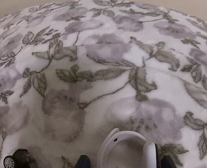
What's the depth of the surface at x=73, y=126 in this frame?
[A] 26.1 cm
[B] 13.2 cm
[B] 13.2 cm
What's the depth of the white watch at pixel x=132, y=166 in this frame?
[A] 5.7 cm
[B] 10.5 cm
[B] 10.5 cm
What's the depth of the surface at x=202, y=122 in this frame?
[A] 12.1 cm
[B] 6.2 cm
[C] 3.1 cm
[A] 12.1 cm
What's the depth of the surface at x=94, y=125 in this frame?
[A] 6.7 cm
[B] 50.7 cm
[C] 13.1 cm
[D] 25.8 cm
[C] 13.1 cm
